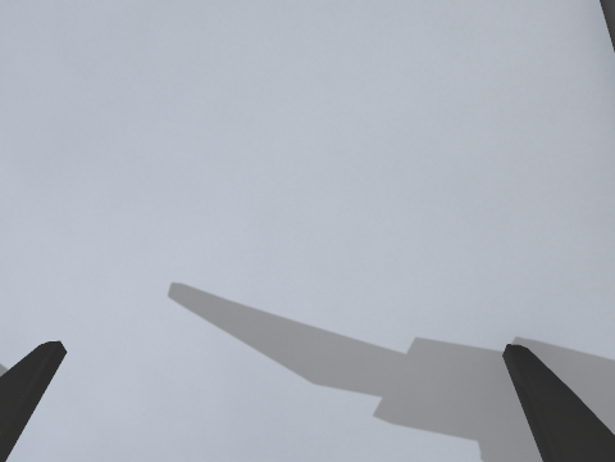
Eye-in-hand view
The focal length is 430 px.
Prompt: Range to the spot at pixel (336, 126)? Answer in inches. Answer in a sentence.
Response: From the viewpoint of this photo, the spot at pixel (336, 126) is 4.1 inches away.

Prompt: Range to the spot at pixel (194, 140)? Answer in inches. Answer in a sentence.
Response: From the viewpoint of this photo, the spot at pixel (194, 140) is 4.5 inches away.

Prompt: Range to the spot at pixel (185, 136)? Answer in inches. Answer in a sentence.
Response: From the viewpoint of this photo, the spot at pixel (185, 136) is 4.5 inches away.

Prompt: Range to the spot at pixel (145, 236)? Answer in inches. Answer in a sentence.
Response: From the viewpoint of this photo, the spot at pixel (145, 236) is 4.9 inches away.

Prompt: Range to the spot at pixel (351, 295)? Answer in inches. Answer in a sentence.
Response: From the viewpoint of this photo, the spot at pixel (351, 295) is 4.4 inches away.

